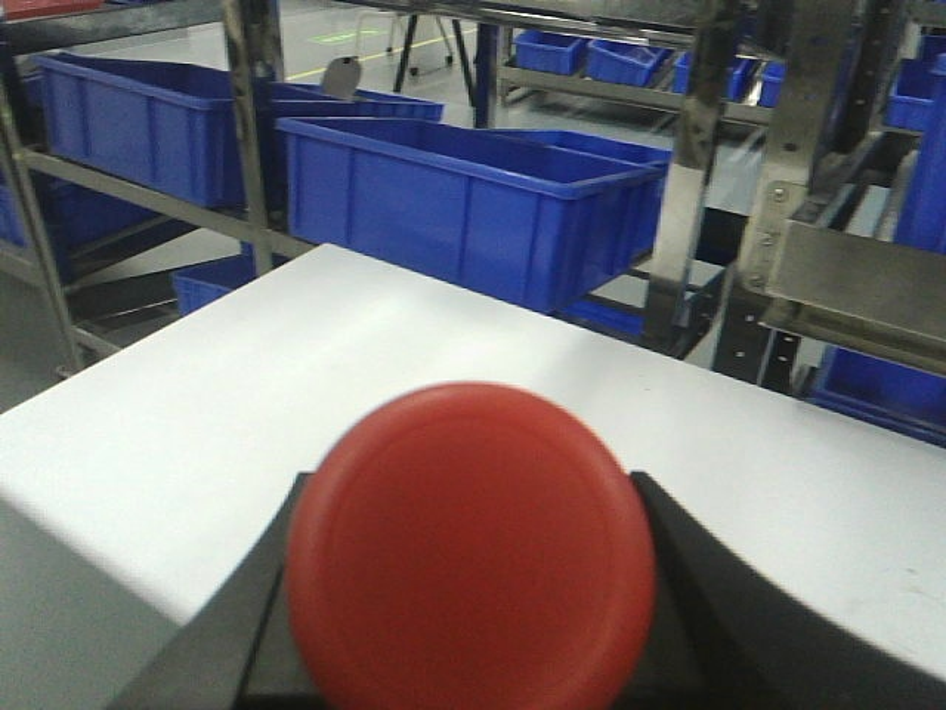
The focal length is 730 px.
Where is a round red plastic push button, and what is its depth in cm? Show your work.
Pixel: (470, 558)
Endpoints: (290, 546), (651, 546)
Size in the image = 651 - 290 = 361 px
Physical size ≈ 4.1 cm
Distance from the camera = focal length · physical size / size in the image = 730 · 4.1 / 361 = 8.3 cm
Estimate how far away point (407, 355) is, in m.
0.751
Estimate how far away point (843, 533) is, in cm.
56.7
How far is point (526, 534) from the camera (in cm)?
8.4
